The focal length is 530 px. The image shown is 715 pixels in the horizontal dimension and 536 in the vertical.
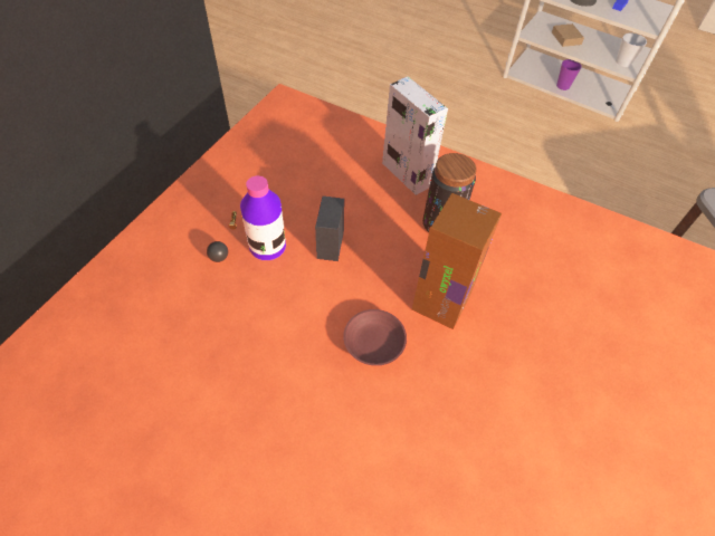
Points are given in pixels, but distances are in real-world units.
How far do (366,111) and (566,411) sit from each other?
1738mm

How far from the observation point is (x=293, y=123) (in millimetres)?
1048

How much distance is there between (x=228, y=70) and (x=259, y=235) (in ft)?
5.911

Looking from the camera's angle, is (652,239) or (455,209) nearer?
(455,209)

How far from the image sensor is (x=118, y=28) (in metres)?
0.920

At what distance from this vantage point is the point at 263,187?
2.462 ft

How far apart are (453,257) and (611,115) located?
1938mm

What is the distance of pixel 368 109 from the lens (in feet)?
7.301

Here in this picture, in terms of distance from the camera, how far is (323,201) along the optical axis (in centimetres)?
82.1

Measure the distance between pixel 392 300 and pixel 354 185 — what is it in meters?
0.248

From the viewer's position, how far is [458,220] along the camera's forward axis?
65.7cm

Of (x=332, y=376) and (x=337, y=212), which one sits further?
(x=337, y=212)

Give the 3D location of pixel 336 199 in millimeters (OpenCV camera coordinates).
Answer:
(-32, -106, 825)

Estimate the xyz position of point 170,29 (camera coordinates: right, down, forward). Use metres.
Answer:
(-0.360, -0.459, 1.025)

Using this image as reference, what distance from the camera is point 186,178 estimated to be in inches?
37.53

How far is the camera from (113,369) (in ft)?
2.423

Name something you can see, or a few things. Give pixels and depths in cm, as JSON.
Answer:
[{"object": "bowl", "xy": [374, 337], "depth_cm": 77.5}, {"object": "box", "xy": [330, 228], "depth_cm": 79.1}, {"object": "jar", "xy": [447, 182], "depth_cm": 78.8}, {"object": "bottle", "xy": [263, 220], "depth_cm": 77.5}]

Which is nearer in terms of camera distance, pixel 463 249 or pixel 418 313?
pixel 463 249
